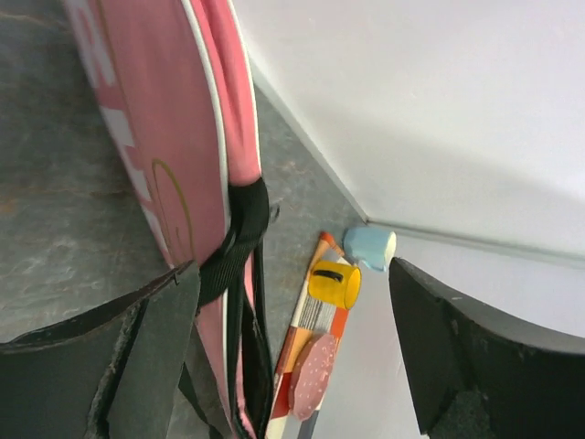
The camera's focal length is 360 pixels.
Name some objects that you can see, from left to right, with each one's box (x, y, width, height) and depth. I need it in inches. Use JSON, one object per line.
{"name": "orange checkered cloth", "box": [266, 241, 82, 198], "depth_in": 30.9}
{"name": "yellow mug", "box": [308, 261, 53, 49], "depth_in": 27.4}
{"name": "light blue mug", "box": [343, 226, 54, 46], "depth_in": 32.6}

